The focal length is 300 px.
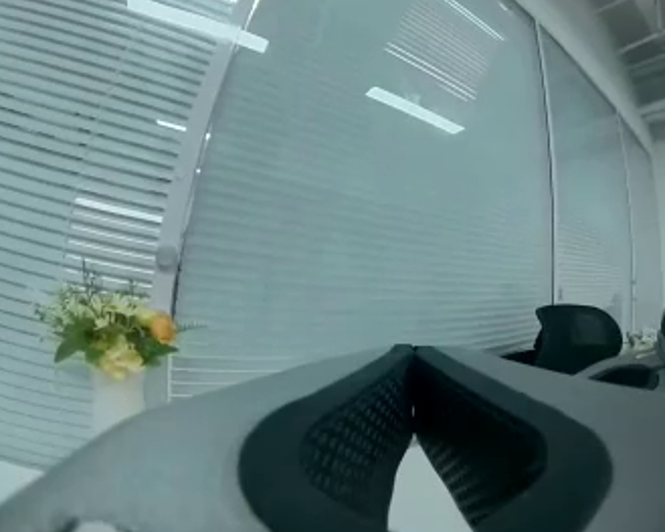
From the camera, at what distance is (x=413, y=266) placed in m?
0.643

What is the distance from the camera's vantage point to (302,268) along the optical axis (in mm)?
557

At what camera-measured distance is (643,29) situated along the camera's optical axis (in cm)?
116.6

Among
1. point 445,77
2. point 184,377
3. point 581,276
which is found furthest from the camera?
point 581,276

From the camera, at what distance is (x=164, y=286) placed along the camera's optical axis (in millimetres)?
463

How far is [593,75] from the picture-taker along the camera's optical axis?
1.100m

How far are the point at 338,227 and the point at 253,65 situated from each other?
34.6cm

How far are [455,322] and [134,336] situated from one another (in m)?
0.625

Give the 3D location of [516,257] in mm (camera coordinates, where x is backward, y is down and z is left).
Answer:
(-779, -7, -523)

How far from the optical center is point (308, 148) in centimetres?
54.7

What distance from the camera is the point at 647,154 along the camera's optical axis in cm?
156.5

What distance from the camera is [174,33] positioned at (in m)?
0.439

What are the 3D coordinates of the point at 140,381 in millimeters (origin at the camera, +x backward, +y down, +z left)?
(-384, 154, 251)

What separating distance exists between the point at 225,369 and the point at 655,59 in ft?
11.512

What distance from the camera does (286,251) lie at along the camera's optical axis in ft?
1.790

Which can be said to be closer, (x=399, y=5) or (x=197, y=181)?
(x=197, y=181)

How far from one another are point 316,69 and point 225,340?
531 millimetres

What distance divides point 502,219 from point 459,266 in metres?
0.215

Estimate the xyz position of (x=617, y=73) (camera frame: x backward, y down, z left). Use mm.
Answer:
(-1333, -1365, -2071)

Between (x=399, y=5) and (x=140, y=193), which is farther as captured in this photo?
(x=399, y=5)

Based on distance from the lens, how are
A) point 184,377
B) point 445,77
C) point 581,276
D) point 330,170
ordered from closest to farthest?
1. point 184,377
2. point 330,170
3. point 445,77
4. point 581,276

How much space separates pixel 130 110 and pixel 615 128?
225.5 centimetres

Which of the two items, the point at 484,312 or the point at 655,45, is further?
the point at 655,45
